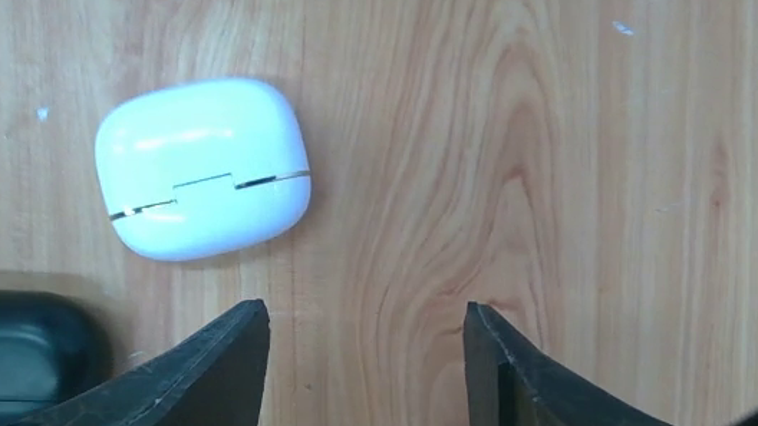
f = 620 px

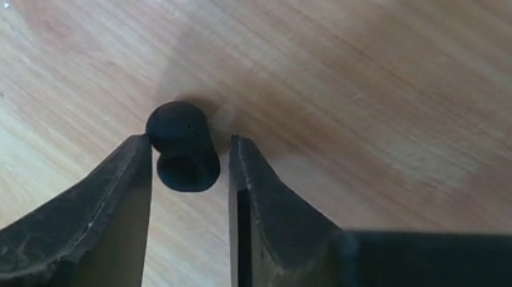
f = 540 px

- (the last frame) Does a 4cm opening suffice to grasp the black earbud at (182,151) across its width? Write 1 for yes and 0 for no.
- 1
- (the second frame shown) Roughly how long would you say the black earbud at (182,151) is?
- 3cm
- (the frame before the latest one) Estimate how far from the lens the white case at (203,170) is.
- 15cm
